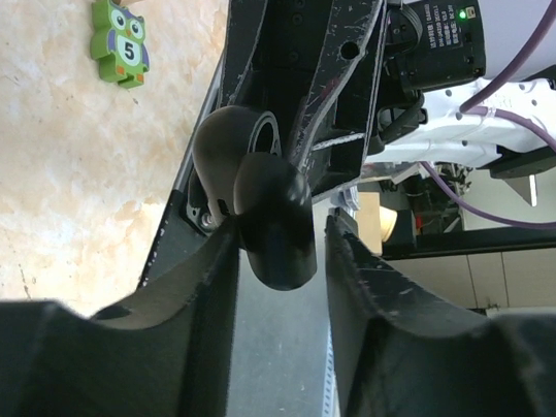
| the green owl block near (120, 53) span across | 5 centimetres |
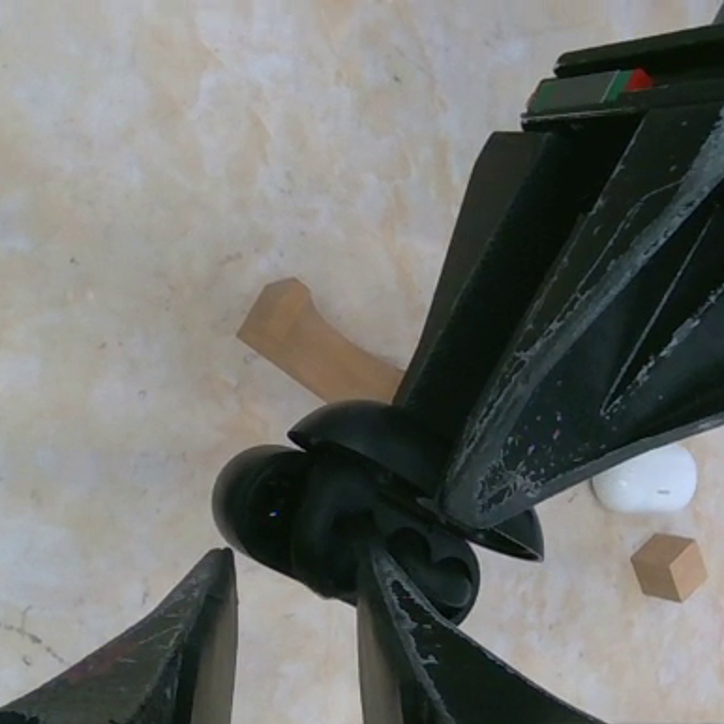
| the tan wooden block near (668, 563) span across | 4 centimetres |
